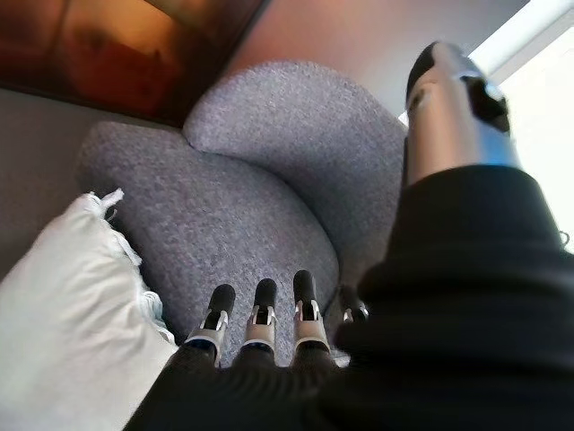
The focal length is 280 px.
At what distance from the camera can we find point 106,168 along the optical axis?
47.9 centimetres

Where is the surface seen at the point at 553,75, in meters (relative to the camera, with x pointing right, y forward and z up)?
(1.101, 1.129, 0.596)

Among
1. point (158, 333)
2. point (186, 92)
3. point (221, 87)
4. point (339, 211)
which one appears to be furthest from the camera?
point (186, 92)

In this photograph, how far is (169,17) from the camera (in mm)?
961

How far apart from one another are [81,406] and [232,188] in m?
0.441

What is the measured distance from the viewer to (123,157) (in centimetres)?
48.5

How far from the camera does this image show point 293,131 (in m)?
0.791

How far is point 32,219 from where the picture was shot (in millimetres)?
701

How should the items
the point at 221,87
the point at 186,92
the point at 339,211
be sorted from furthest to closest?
the point at 186,92
the point at 339,211
the point at 221,87

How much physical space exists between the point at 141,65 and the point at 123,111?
0.208m

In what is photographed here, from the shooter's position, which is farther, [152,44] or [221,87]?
[152,44]

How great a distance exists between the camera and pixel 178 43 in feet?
3.452

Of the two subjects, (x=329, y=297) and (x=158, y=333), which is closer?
(x=158, y=333)

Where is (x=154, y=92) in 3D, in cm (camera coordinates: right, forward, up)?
(-54.3, 116.0, 53.3)

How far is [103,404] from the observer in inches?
13.14

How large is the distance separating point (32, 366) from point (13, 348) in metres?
0.037

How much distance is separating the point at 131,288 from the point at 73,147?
758mm

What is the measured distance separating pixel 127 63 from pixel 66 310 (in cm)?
99.0

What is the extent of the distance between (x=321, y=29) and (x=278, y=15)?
0.196 meters

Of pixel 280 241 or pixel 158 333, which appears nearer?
pixel 158 333

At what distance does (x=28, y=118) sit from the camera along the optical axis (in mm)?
836

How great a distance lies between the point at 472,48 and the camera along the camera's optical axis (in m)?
0.834

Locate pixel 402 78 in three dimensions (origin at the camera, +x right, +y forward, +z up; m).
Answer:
(0.394, 0.939, 0.479)
